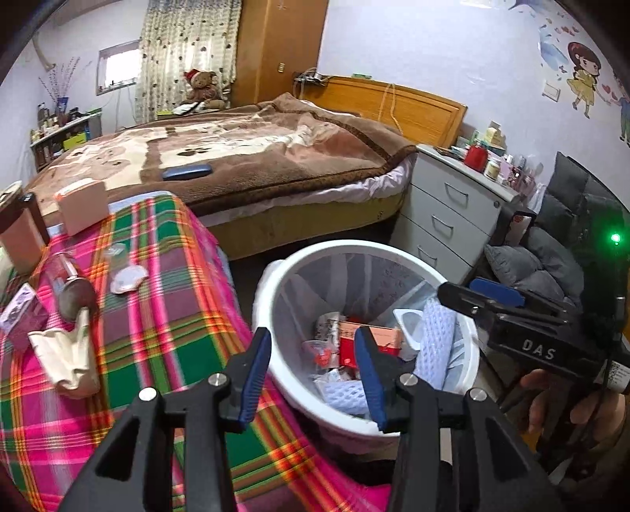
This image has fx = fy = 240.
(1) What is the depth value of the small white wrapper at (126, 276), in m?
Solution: 0.211 m.
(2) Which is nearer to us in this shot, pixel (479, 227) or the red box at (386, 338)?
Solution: The red box at (386, 338).
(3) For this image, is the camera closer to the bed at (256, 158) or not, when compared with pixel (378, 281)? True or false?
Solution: False.
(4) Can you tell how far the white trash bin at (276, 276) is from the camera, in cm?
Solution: 24.7 cm.
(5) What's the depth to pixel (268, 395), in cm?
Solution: 16.5 cm.
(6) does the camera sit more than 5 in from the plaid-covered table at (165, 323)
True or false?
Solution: True.
